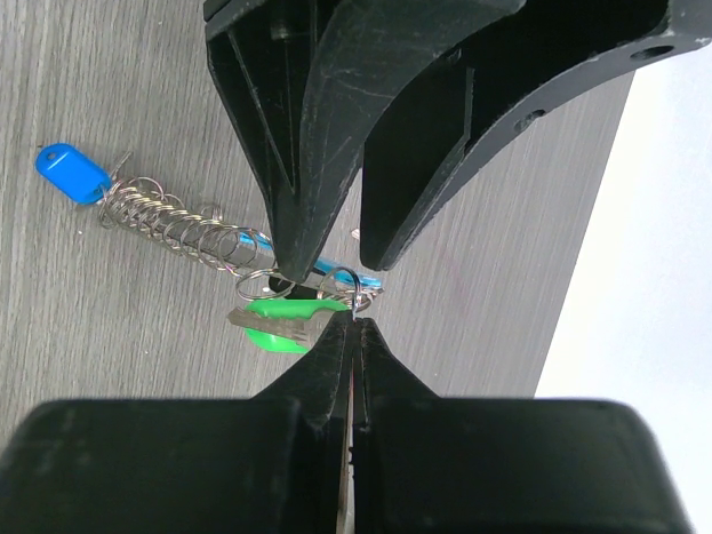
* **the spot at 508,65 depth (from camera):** 10.5 centimeters
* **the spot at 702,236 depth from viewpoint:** 57.7 centimeters
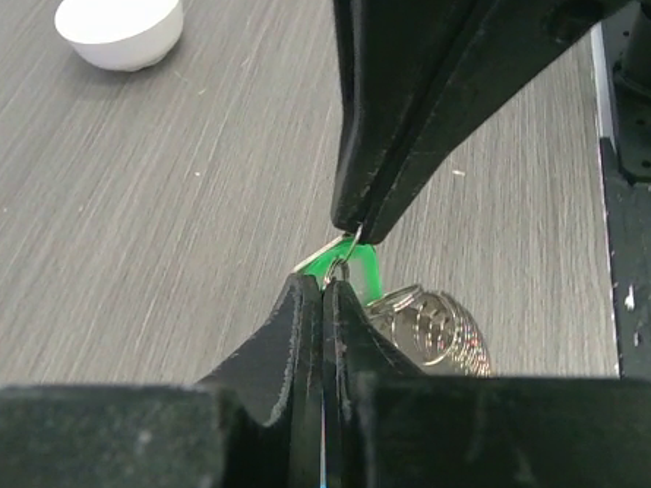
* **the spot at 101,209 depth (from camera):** 42.7 centimeters
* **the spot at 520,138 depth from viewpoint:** 41.2 centimeters
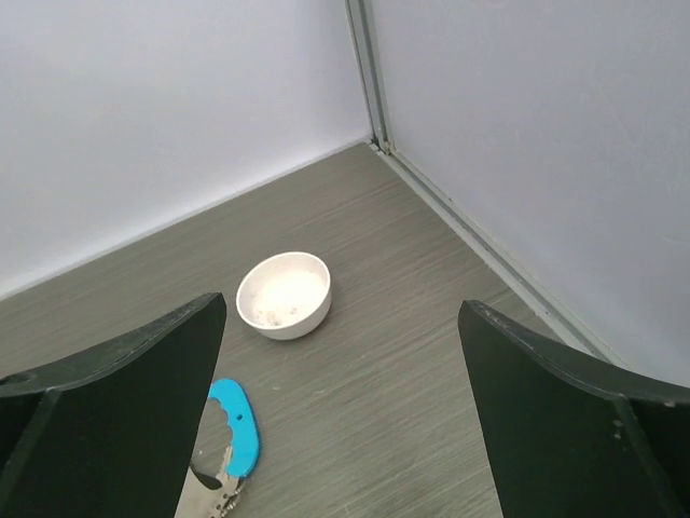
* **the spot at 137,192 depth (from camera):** 68.1 centimeters
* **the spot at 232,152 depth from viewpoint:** 70.6 centimeters
